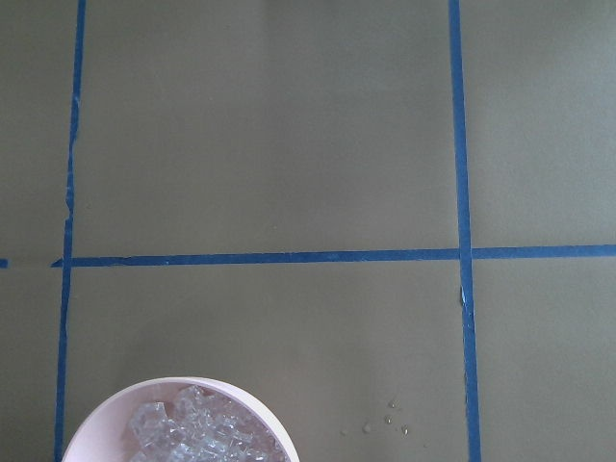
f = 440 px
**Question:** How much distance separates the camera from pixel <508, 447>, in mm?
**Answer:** 385

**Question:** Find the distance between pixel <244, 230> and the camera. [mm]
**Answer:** 444

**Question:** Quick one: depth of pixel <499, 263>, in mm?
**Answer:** 402

